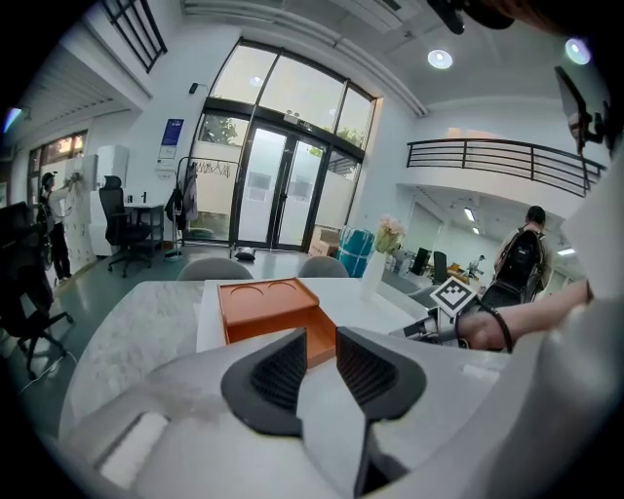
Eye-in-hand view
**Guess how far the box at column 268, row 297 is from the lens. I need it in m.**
Roughly 0.357 metres.

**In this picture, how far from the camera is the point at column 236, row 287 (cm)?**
Roughly 35.8 centimetres.

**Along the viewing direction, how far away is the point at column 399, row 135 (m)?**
Roughly 2.728 metres.

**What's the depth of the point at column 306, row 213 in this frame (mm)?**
Roughly 2958 millimetres.

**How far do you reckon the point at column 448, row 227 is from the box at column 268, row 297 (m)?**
Roughly 6.740 metres.

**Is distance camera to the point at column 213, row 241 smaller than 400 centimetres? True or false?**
True.

